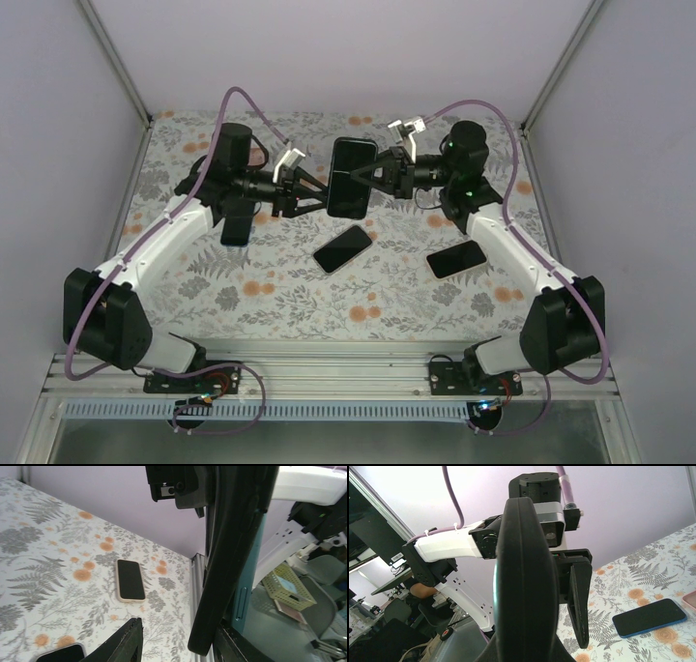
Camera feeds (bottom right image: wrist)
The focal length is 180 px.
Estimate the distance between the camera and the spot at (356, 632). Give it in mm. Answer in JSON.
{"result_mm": 2568}

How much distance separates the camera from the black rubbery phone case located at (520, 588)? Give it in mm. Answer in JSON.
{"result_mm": 54}

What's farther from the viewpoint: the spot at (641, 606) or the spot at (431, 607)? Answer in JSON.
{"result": "spot at (431, 607)"}

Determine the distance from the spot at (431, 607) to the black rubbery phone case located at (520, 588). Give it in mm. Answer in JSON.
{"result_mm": 1626}

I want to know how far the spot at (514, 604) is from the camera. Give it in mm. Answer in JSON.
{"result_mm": 54}

